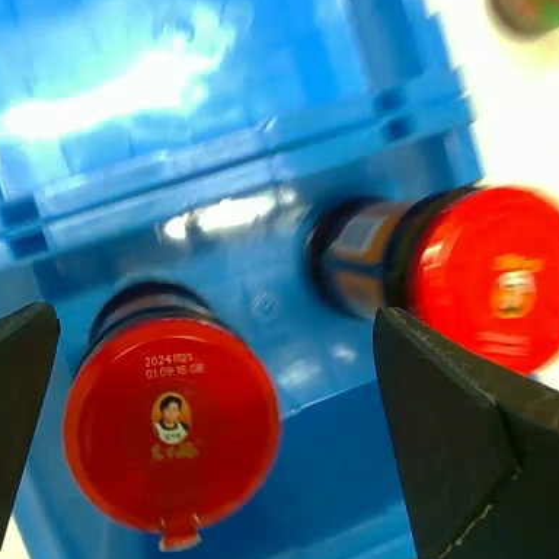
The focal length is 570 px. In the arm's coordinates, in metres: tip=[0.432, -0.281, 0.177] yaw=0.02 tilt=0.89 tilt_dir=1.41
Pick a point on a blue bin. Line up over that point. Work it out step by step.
Blue bin: pixel (112, 95)
Spot straight below the gripper: (192, 305)
Error right in the image ≈ -0.026 m
Error up in the image ≈ 0.097 m
Image right, in the arm's axes = (cos(yaw), sin(yaw)) = (cos(0.02), sin(0.02)) = (1.000, 0.020)
Image up, in the arm's axes = (-sin(yaw), cos(yaw)) = (-0.020, 1.000)
Move = error right · image right + error up · image up = -0.026 · (1.000, 0.020) + 0.097 · (-0.020, 1.000) = (-0.028, 0.096) m
Target = tip + move = (0.432, -0.281) + (-0.028, 0.096) = (0.404, -0.185) m
Distance to move = √((-0.028)² + 0.096²) = 0.100 m
Lined up before moving (within 0.02 m)? 0.100 ≥ 0.02, so no
